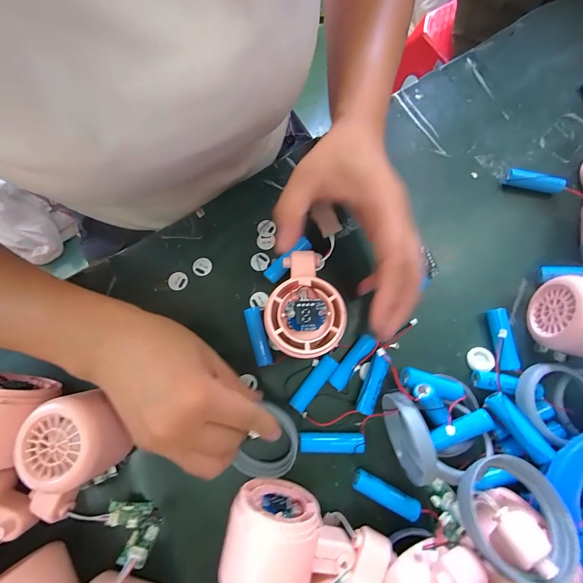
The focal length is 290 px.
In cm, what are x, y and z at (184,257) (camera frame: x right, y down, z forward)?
(-9.9, -3.2, 26.4)

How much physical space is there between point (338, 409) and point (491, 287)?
0.176 m

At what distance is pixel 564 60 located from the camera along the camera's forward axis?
312 millimetres

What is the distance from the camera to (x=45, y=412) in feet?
0.620

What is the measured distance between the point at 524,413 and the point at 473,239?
0.503 feet

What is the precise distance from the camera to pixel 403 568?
0.183 m

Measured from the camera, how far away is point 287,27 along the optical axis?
0.152m

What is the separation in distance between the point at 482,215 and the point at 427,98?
0.134m

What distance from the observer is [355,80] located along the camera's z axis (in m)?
0.212

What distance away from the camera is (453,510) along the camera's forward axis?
18.9 cm

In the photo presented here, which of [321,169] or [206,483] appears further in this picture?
[206,483]

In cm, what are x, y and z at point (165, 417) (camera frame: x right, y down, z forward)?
(-6.8, 6.8, 15.6)

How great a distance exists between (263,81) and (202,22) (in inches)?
1.52

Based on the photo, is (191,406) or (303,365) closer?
(191,406)

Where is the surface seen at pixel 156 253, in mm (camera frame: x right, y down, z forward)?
(-124, -35, 264)

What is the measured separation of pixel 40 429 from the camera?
0.616 ft

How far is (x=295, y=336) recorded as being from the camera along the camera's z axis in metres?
0.200

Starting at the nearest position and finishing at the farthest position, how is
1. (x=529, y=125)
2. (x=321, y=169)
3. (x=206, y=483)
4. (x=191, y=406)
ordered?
1. (x=191, y=406)
2. (x=321, y=169)
3. (x=206, y=483)
4. (x=529, y=125)

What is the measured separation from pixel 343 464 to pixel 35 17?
0.310m

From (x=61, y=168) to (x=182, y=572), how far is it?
0.924 ft

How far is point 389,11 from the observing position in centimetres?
23.1

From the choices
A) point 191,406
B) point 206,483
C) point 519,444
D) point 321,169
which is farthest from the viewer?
point 206,483
